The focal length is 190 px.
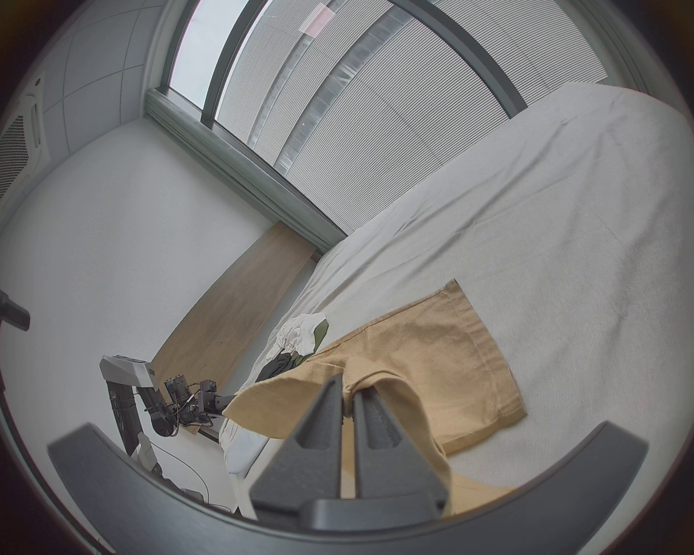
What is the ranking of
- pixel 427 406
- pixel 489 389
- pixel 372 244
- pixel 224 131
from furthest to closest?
pixel 224 131, pixel 372 244, pixel 427 406, pixel 489 389

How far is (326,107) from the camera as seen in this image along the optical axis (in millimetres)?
879

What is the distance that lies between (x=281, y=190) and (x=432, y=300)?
1.295 m

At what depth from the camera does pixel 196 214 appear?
1094 mm

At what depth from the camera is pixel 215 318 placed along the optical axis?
927mm

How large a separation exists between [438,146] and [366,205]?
596 millimetres

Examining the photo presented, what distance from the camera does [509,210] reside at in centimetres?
27.7

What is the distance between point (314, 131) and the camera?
100.7cm

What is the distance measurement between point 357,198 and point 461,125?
0.783m

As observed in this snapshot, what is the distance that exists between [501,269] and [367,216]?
1.154 meters

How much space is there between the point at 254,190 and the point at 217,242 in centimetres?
47.2

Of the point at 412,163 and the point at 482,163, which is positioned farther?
the point at 412,163

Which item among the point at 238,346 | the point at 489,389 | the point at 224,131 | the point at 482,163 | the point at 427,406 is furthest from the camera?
the point at 224,131

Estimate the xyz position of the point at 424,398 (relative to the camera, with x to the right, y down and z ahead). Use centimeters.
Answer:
(10.0, 15.2, 20.3)

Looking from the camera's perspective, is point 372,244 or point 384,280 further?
point 372,244

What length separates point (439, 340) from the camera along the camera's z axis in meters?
0.247

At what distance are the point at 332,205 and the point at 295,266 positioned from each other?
530 millimetres

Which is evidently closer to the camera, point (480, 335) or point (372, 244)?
point (480, 335)

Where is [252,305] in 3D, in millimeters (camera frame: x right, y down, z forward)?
(-574, 165, 1078)

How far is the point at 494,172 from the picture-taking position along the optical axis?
38.7cm

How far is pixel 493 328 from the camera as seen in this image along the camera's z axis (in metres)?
0.194

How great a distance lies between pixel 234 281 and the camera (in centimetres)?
107.5

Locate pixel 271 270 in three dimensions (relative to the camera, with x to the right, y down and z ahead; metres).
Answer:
(-0.515, -0.059, 1.246)
